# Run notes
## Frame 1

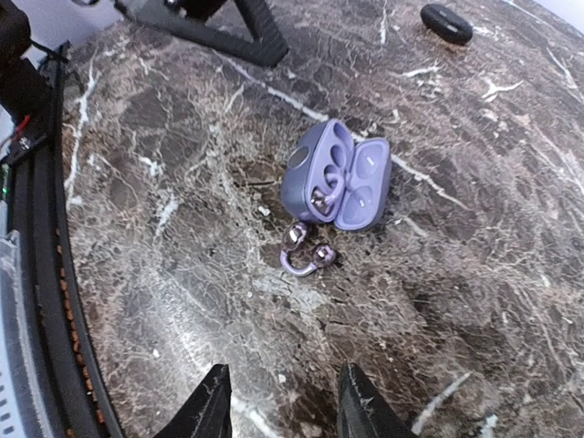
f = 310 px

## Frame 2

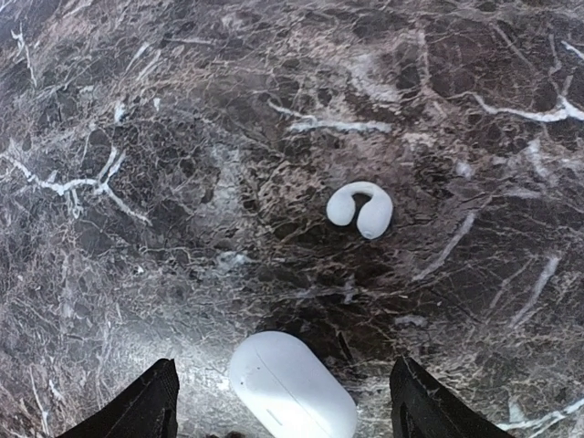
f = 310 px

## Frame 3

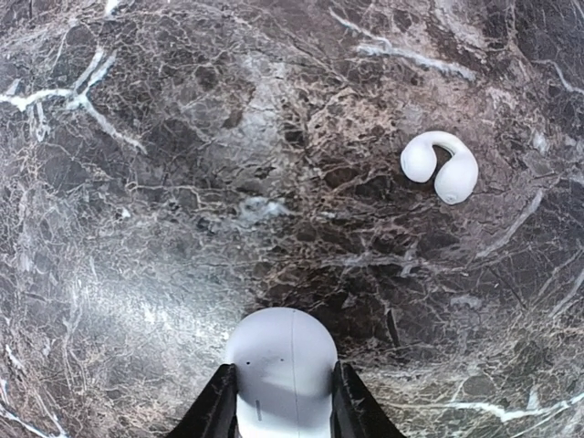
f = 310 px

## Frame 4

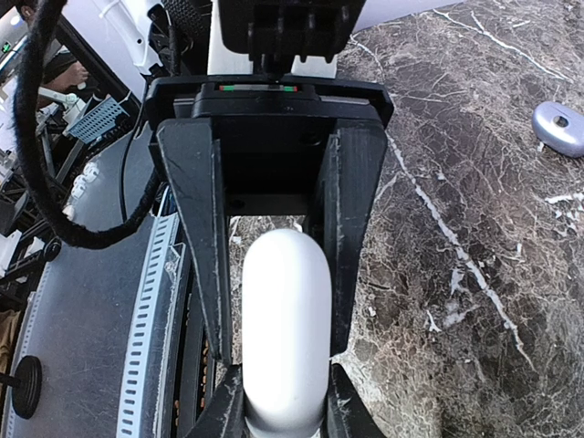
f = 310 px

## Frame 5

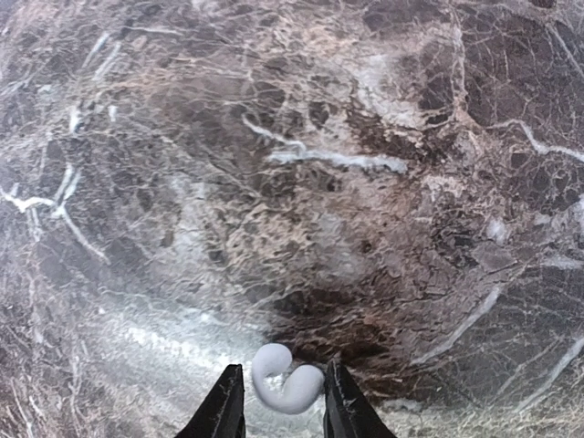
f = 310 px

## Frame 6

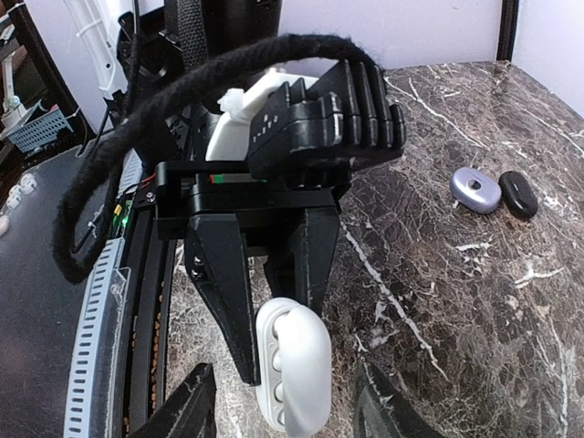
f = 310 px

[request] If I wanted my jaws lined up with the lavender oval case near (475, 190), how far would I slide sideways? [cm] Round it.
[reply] Right: 20 cm.
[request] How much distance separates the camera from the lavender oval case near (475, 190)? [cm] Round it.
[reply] Approximately 29 cm.
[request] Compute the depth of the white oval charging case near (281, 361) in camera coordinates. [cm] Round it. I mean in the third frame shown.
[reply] Approximately 9 cm.
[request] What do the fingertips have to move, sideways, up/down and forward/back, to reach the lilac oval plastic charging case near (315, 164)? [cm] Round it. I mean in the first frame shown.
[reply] Right: 2 cm, up: 4 cm and forward: 9 cm.
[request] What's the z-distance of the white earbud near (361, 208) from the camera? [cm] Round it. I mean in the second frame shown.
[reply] Approximately 13 cm.
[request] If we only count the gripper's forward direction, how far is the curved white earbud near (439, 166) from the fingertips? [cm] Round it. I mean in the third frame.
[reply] Approximately 4 cm.
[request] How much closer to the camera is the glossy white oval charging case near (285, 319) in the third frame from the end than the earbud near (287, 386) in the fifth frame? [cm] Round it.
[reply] 3 cm.
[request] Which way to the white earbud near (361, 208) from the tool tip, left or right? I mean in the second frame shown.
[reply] Right.
